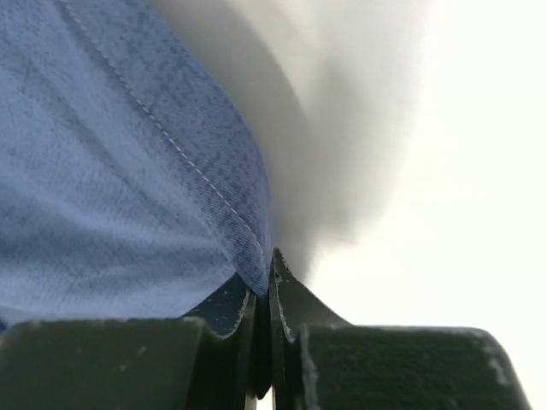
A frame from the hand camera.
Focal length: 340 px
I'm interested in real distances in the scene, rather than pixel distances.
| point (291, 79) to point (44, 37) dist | 8 cm |
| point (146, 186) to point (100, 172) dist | 2 cm |
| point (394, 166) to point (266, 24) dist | 6 cm |
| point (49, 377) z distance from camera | 3 cm |
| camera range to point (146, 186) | 13 cm |
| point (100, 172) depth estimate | 13 cm |
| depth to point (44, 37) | 10 cm |
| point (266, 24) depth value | 10 cm |
